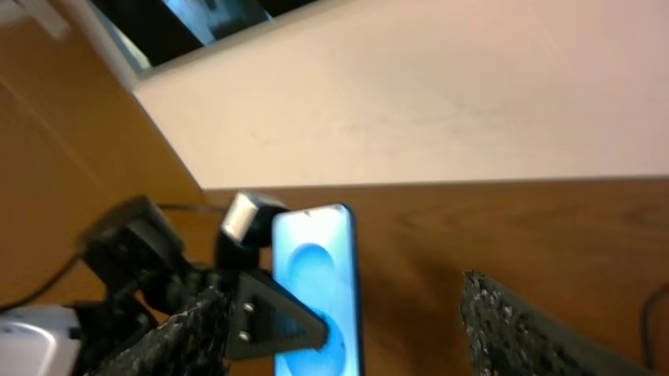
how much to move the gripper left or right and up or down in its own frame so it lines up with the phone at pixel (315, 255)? left: 1.2 centimeters / down: 7.0 centimeters
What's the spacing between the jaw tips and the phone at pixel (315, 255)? 14.2 centimeters
